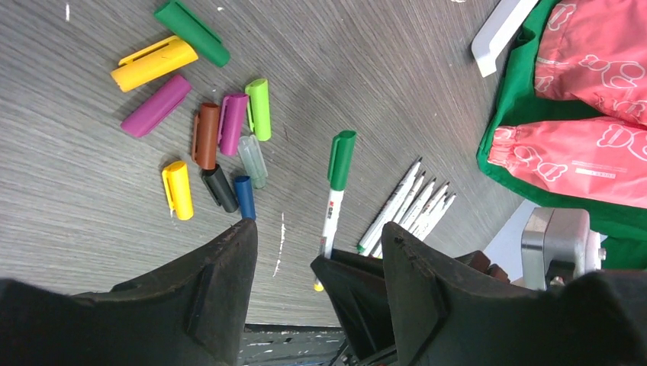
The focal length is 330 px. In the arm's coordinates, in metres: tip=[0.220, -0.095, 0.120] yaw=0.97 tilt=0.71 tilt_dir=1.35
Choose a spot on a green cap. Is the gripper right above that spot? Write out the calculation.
Green cap: pixel (344, 139)
Where the gripper would land: (222, 141)
Gap right in the image ~ 0.056 m
Gap up in the image ~ 0.005 m
Image right, in the arm's axes = (cos(yaw), sin(yaw)) = (cos(0.97), sin(0.97)) = (0.565, 0.825)
Image up, in the arm's axes = (-sin(yaw), cos(yaw)) = (-0.825, 0.565)
Move = gap right * image right + gap up * image up = 0.056 * (0.565, 0.825) + 0.005 * (-0.825, 0.565) = (0.028, 0.049) m
Target = tip + move = (0.220, -0.095) + (0.028, 0.049) = (0.248, -0.046) m
Length of the move = sqrt(0.028**2 + 0.049**2) = 0.056 m
Lined up (within 0.02 m)? 0.056 >= 0.02, so no
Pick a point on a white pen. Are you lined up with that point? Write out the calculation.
White pen: pixel (367, 243)
Where the gripper would land: (222, 141)
Gap right in the image ~ 0.153 m
Gap up in the image ~ -0.192 m
Image right, in the arm's axes = (cos(yaw), sin(yaw)) = (cos(0.97), sin(0.97)) = (0.565, 0.825)
Image up, in the arm's axes = (-sin(yaw), cos(yaw)) = (-0.825, 0.565)
Move = gap right * image right + gap up * image up = 0.153 * (0.565, 0.825) + (-0.192) * (-0.825, 0.565) = (0.245, 0.018) m
Target = tip + move = (0.220, -0.095) + (0.245, 0.018) = (0.465, -0.077) m
Length of the move = sqrt(0.245**2 + 0.018**2) = 0.246 m
Lined up (within 0.02 m)? 0.246 >= 0.02, so no
